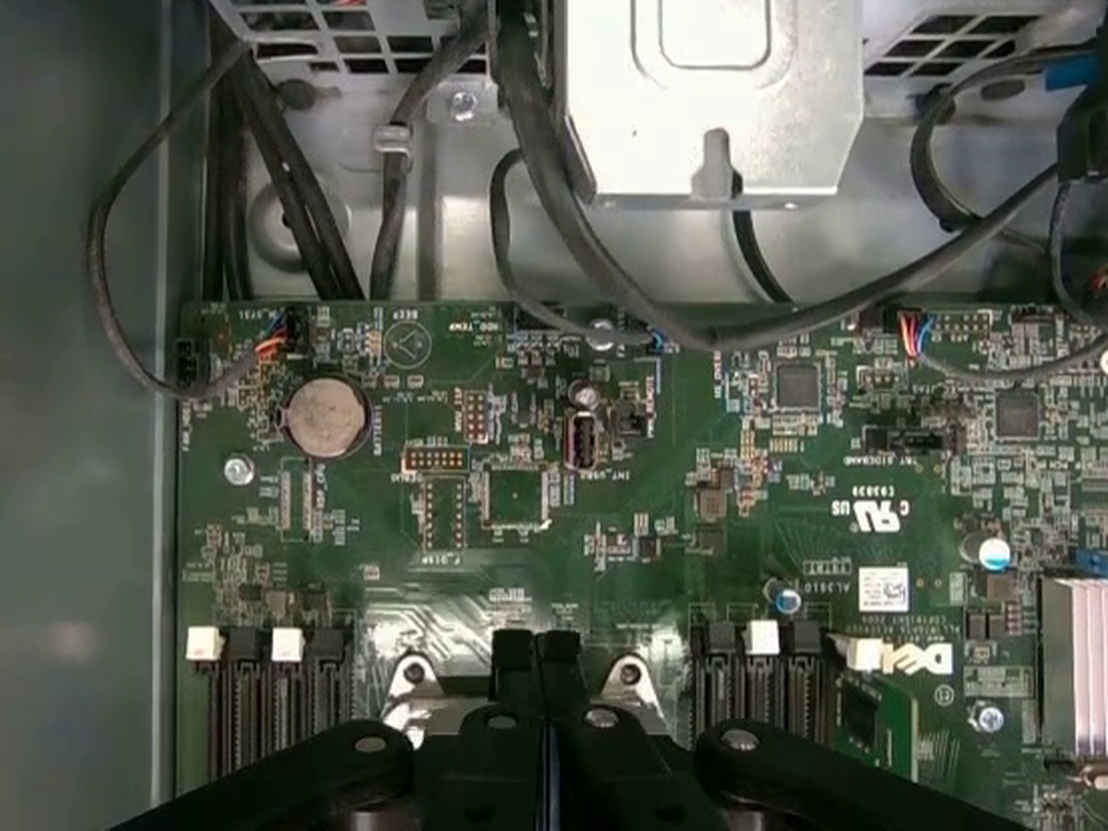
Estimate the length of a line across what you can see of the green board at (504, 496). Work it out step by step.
Physical span ≈ 22.7 cm
Opposite edges: (180, 442), (1036, 585)
Span in the image = √((1036 - 180)² + (585 - 442)²) = 868 px
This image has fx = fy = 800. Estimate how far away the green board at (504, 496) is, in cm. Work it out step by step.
Distance = focal length × physical span / span in the image = 800 × 22.7 / 868 = 20.9 cm
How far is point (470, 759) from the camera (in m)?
0.102
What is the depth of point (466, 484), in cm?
20.8
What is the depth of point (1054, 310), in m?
0.208
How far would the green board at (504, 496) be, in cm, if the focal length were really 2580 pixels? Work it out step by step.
Distance = focal length × physical span / span in the image = 2580 × 22.7 / 868 = 67.5 cm
